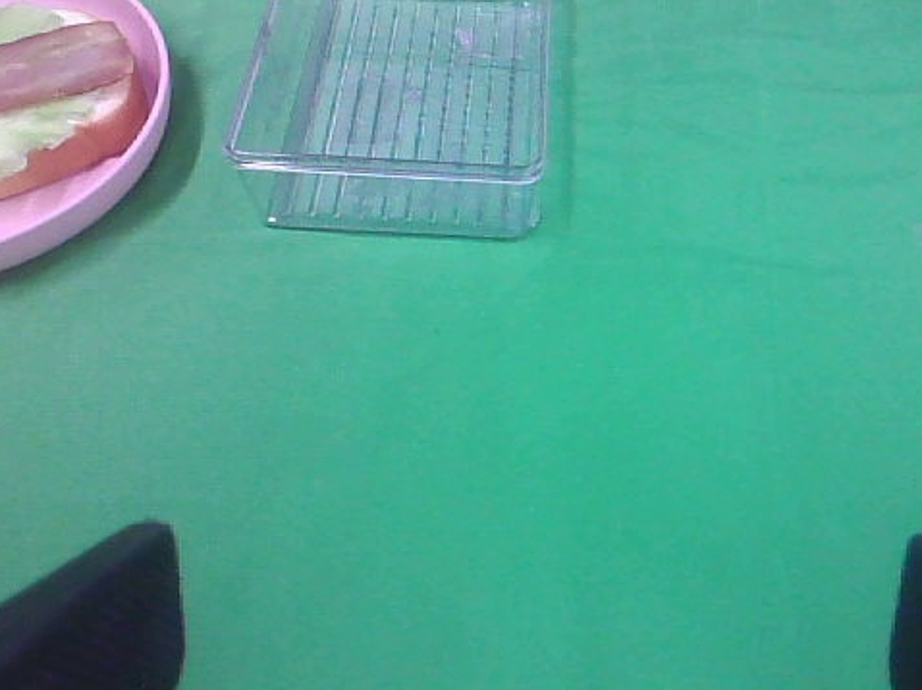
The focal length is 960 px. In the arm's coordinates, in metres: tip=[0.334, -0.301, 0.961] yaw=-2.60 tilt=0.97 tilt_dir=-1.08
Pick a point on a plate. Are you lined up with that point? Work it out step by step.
Plate: at (64, 209)
Spot straight below the gripper: below the image
Error right in the image ≈ -0.176 m
Error up in the image ≈ 0.232 m
Image right, in the arm's axes = (cos(yaw), sin(yaw)) = (cos(-2.60), sin(-2.60)) = (-0.857, -0.516)
Image up, in the arm's axes = (-sin(yaw), cos(yaw)) = (0.516, -0.857)
Move = error right × image right + error up × image up = -0.176 × (-0.857, -0.516) + 0.232 × (0.516, -0.857) = (0.271, -0.108) m
New position = tip + move = (0.334, -0.301) + (0.271, -0.108) = (0.605, -0.409) m
Distance to move = √(0.271² + (-0.108)²) = 0.292 m
Lined up (within 0.02 m)? 0.292 ≥ 0.02, so no
